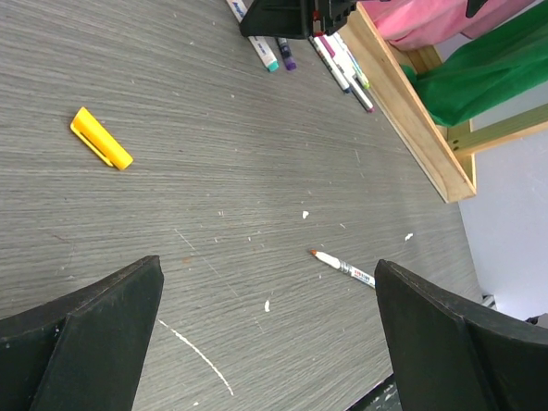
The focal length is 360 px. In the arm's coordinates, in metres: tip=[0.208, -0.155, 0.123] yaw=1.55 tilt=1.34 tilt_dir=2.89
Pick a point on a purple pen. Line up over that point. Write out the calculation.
Purple pen: pixel (286, 59)
Spot straight below the gripper: (139, 295)
Error right in the image ≈ 0.123 m
Error up in the image ≈ 0.272 m
Image right, in the arm's axes = (cos(yaw), sin(yaw)) = (cos(1.55), sin(1.55)) = (0.021, 1.000)
Image up, in the arm's axes = (-sin(yaw), cos(yaw)) = (-1.000, 0.021)
Move = error right · image right + error up · image up = 0.123 · (0.021, 1.000) + 0.272 · (-1.000, 0.021) = (-0.269, 0.129) m
Target = tip + move = (0.208, -0.155) + (-0.269, 0.129) = (-0.061, -0.026) m
Distance to move = √((-0.269)² + 0.129²) = 0.298 m
Lined up already (within 0.02 m)? 0.298 ≥ 0.02, so no
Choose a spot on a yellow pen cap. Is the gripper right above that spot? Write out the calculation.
Yellow pen cap: pixel (84, 125)
Spot straight below the gripper: (139, 295)
Error right in the image ≈ -0.055 m
Error up in the image ≈ 0.092 m
Image right, in the arm's axes = (cos(yaw), sin(yaw)) = (cos(1.55), sin(1.55)) = (0.021, 1.000)
Image up, in the arm's axes = (-sin(yaw), cos(yaw)) = (-1.000, 0.021)
Move = error right · image right + error up · image up = -0.055 · (0.021, 1.000) + 0.092 · (-1.000, 0.021) = (-0.093, -0.053) m
Target = tip + move = (0.208, -0.155) + (-0.093, -0.053) = (0.115, -0.208) m
Distance to move = √((-0.093)² + (-0.053)²) = 0.107 m
Lined up (within 0.02 m)? 0.107 ≥ 0.02, so no
